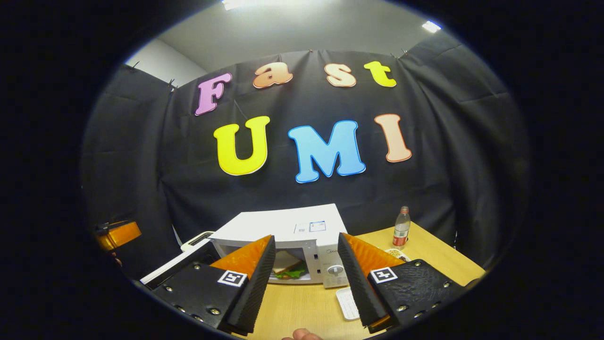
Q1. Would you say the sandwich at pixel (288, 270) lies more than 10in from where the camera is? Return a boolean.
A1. True

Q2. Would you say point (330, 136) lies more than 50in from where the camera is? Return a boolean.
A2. False

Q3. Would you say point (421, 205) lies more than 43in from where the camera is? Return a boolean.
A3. False

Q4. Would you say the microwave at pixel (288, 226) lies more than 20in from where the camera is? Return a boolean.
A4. False

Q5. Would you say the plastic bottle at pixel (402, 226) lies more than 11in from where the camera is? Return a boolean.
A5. True

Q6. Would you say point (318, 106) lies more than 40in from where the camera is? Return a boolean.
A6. False

